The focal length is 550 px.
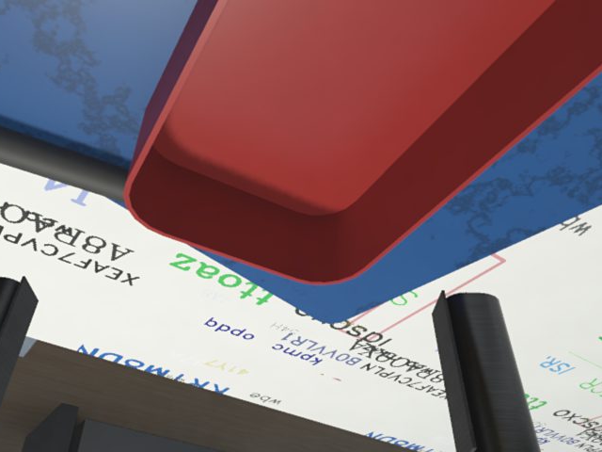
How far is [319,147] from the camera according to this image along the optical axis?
11.54 inches

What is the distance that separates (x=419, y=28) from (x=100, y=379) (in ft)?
8.328

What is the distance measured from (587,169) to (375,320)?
192 mm

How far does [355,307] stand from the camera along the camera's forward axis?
1.374 ft

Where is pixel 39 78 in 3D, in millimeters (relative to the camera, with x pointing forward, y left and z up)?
(261, 125, 70)

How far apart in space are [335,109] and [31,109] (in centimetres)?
15.3

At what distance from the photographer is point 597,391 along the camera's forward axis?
1.776ft

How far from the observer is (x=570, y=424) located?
605mm

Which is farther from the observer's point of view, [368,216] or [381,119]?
[368,216]

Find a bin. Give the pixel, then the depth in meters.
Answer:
[352, 118], 0.279 meters

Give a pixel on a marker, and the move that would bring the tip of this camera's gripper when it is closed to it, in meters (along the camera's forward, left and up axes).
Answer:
(27, 153), offset (0.148, 0.123, 0.053)

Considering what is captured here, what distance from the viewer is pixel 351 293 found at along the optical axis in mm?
404

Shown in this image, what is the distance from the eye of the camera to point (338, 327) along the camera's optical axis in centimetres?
44.5

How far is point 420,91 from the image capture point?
0.268 metres

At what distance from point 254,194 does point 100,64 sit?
0.357 feet

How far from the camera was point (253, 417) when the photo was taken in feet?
9.201

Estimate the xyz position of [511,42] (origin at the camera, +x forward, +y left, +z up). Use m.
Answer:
(0.249, -0.093, 0.081)
